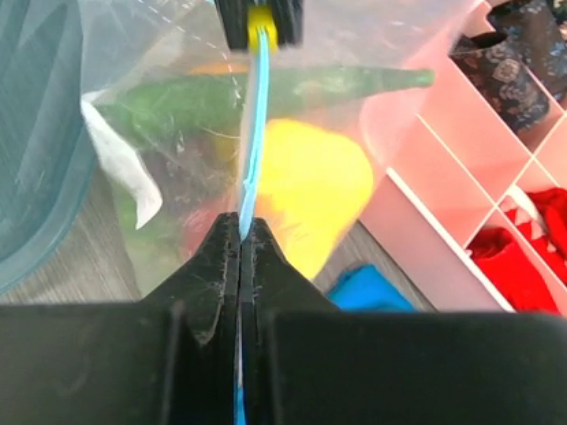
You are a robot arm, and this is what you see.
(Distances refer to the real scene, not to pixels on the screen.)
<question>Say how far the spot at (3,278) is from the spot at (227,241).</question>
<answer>16.8 cm.</answer>
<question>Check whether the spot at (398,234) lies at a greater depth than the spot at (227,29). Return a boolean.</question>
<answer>True</answer>
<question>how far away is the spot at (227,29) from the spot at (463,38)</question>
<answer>33.2 cm.</answer>
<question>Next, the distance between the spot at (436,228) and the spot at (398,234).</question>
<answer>4.4 cm.</answer>
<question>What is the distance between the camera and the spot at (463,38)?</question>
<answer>42.4 cm.</answer>
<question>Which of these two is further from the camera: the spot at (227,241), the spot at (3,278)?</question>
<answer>The spot at (3,278).</answer>
